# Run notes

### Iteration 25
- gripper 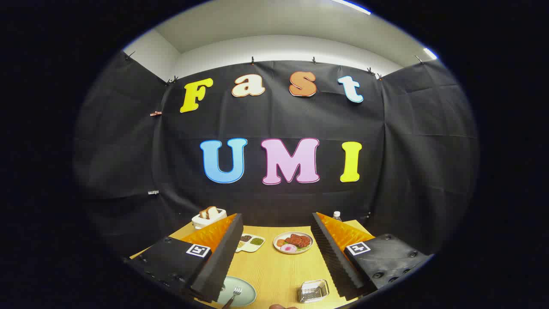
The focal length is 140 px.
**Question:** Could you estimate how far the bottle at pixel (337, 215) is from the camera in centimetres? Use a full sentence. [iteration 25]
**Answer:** Along the camera's viewing axis, the bottle at pixel (337, 215) is 56.4 cm out.

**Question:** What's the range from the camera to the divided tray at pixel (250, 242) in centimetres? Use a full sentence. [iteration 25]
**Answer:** Looking through the camera, the divided tray at pixel (250, 242) is about 61.6 cm away.


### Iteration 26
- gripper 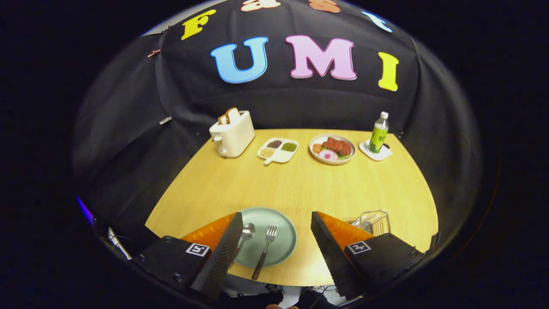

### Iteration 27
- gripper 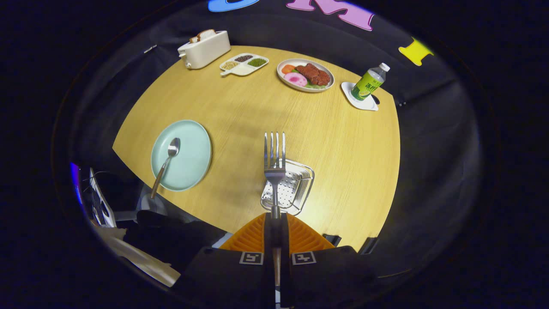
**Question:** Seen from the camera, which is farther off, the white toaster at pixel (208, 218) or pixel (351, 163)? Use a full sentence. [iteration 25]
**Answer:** Seen from the camera, of the white toaster at pixel (208, 218) and pixel (351, 163) the further one is pixel (351, 163).


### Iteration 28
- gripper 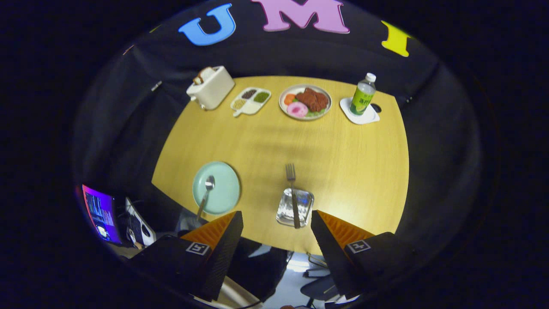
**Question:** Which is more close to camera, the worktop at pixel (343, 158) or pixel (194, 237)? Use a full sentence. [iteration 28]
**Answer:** Of the worktop at pixel (343, 158) and pixel (194, 237), nearest the camera position is pixel (194, 237).

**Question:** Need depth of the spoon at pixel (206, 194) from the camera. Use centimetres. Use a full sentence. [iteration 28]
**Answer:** The spoon at pixel (206, 194) has a depth from the camera of 45.0 cm.

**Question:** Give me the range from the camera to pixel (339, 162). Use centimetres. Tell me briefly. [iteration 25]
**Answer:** The distance from the camera to pixel (339, 162) is 84.3 cm.

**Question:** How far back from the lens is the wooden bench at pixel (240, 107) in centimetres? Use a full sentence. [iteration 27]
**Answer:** The camera sees the wooden bench at pixel (240, 107) at a depth of 36.7 cm.

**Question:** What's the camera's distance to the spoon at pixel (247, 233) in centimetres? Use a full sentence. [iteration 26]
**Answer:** From where the picture was taken, the spoon at pixel (247, 233) is about 31.7 cm away.

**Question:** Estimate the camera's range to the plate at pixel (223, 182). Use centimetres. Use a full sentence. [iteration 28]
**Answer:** From the lens, the plate at pixel (223, 182) is about 45.9 cm away.

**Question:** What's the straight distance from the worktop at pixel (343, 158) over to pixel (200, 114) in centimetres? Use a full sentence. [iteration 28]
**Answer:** The actual distance between the worktop at pixel (343, 158) and pixel (200, 114) is close to 69.9 cm.

